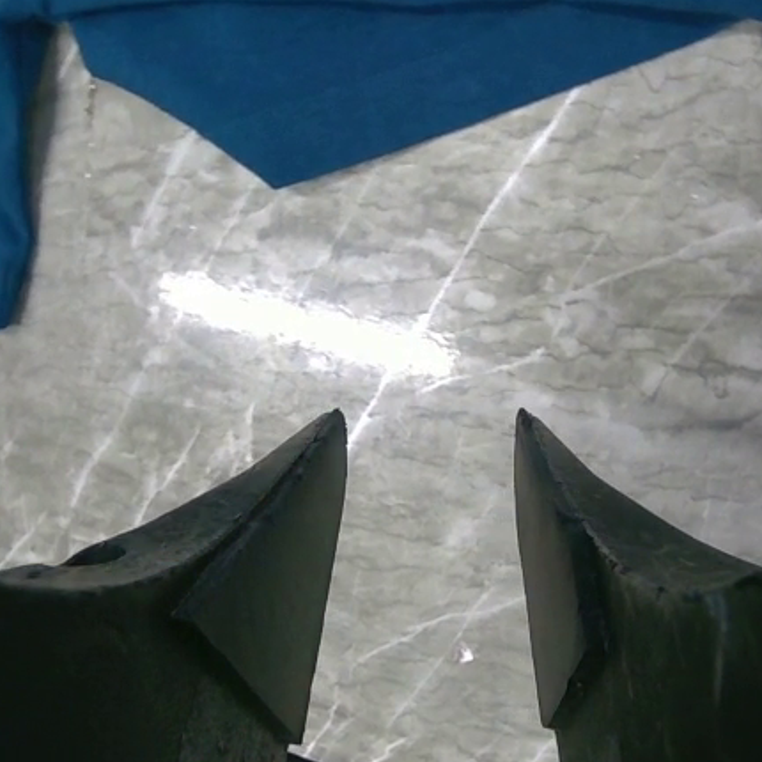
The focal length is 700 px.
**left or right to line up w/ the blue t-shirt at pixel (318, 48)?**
That's left.

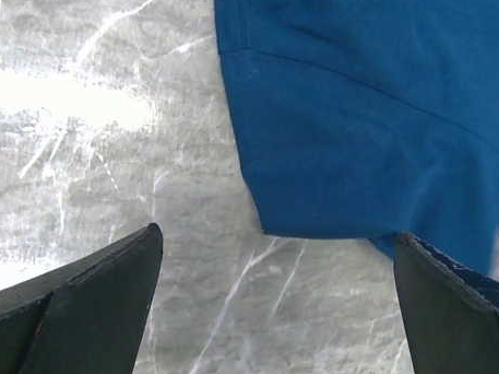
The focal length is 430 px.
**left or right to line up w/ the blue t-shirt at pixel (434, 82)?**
That's right.

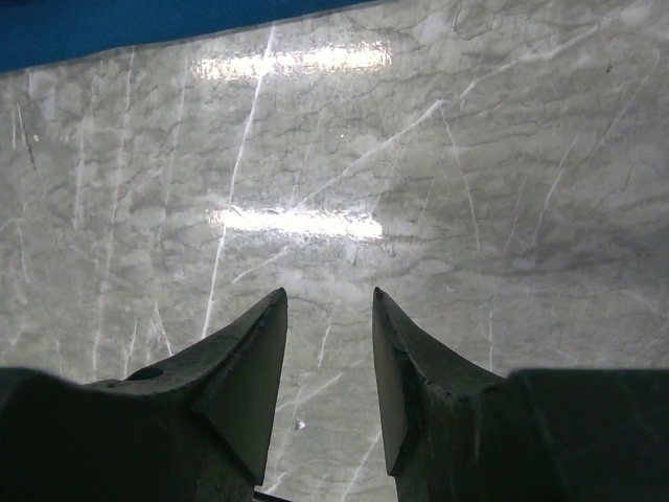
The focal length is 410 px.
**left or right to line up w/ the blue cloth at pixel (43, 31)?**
That's left.

